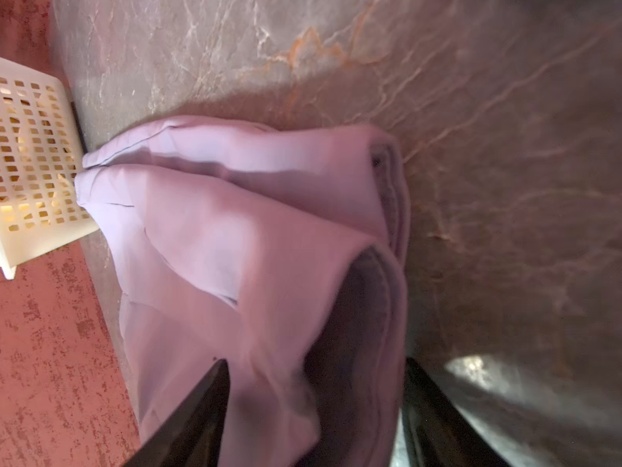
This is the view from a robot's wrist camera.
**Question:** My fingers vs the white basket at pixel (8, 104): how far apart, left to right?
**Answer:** 35.5 centimetres left

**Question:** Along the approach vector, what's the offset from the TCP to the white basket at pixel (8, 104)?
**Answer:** 26.6 centimetres

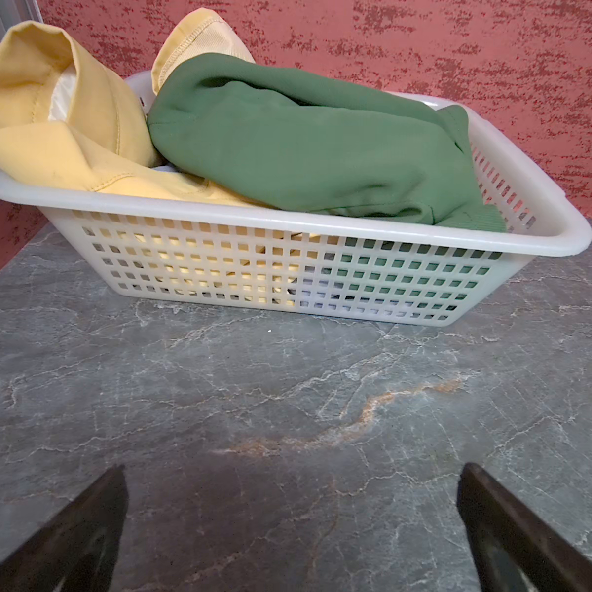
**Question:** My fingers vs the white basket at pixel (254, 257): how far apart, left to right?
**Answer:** 2.4 centimetres left

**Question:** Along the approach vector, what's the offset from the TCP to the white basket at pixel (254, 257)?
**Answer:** 13.3 centimetres

